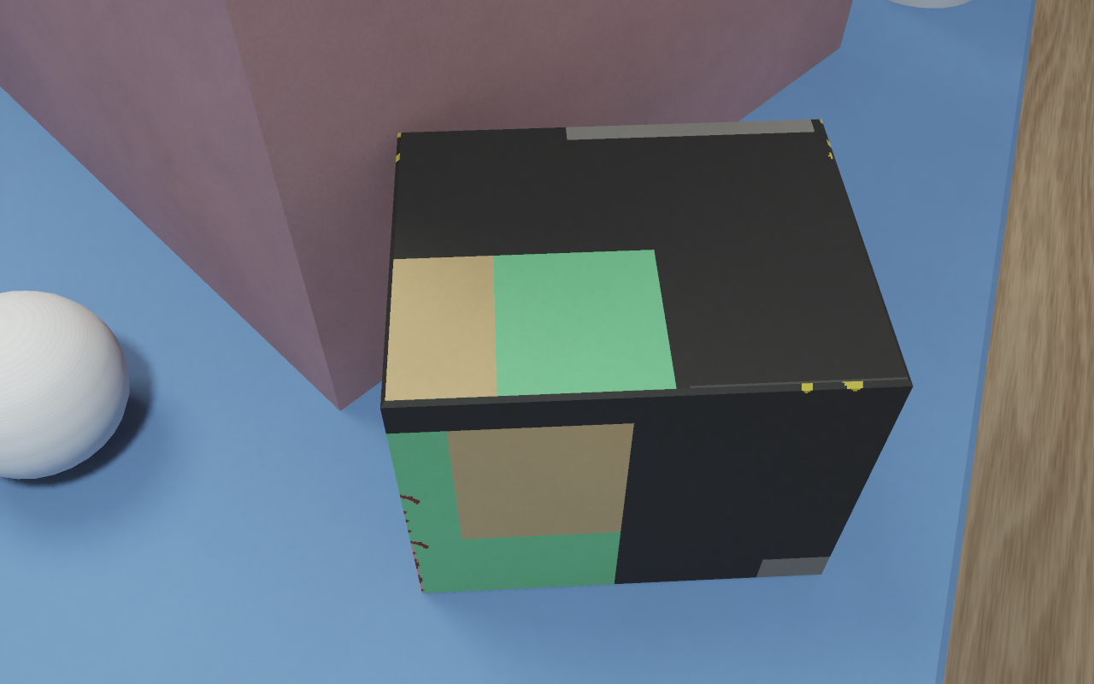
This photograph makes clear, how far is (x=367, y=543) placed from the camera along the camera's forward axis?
212 millimetres

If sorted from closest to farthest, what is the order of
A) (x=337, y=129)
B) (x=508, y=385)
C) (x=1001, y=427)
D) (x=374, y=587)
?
(x=508, y=385)
(x=337, y=129)
(x=374, y=587)
(x=1001, y=427)

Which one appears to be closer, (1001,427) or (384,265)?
(384,265)

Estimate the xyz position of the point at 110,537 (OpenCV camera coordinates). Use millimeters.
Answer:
(-93, 41, 213)

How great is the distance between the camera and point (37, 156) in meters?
0.29

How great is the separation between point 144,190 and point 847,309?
176 millimetres

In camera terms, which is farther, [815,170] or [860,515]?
[860,515]

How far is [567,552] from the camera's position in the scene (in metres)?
0.19

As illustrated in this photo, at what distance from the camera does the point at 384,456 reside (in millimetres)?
226

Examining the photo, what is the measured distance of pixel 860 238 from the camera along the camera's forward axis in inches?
6.86

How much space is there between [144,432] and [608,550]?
0.367 feet

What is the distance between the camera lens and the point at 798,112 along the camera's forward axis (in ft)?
0.99

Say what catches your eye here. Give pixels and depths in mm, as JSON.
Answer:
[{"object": "box", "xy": [630, 354], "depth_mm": 158}]

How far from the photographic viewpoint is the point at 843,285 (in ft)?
0.55

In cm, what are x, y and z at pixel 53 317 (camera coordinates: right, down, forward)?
(-10.0, -0.5, 20.4)

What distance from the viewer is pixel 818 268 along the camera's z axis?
170 mm

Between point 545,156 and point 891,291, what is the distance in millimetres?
115

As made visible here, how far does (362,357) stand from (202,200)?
48 millimetres
